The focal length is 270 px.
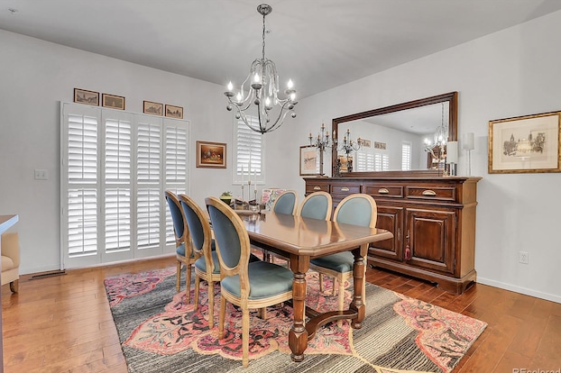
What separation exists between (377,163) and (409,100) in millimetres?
935

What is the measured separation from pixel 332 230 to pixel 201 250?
3.46 feet

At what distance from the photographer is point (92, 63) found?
3.57 meters

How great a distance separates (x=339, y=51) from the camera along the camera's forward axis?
3385 millimetres

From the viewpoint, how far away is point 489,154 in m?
2.96

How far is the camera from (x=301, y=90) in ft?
15.8

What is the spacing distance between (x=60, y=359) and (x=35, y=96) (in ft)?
9.98

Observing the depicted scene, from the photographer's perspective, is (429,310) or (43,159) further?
(43,159)

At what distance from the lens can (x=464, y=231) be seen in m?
2.88

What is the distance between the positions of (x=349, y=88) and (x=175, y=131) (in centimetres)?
283

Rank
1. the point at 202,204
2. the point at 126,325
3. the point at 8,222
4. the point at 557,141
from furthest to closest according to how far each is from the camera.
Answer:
the point at 202,204 → the point at 557,141 → the point at 126,325 → the point at 8,222

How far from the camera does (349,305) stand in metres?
2.24

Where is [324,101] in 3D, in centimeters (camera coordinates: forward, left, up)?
(482, -78, 151)

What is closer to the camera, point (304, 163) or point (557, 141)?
point (557, 141)

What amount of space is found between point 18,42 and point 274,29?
9.68ft

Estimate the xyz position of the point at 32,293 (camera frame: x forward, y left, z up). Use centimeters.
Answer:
(270, 246, -106)

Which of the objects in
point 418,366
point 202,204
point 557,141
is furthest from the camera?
point 202,204

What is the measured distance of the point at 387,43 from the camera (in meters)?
3.17

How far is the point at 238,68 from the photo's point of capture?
12.9ft

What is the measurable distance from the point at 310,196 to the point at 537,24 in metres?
2.79

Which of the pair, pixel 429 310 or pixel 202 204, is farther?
pixel 202 204

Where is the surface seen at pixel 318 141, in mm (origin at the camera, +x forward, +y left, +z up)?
(4493, -635, 738)

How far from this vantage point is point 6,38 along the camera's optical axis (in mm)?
3089
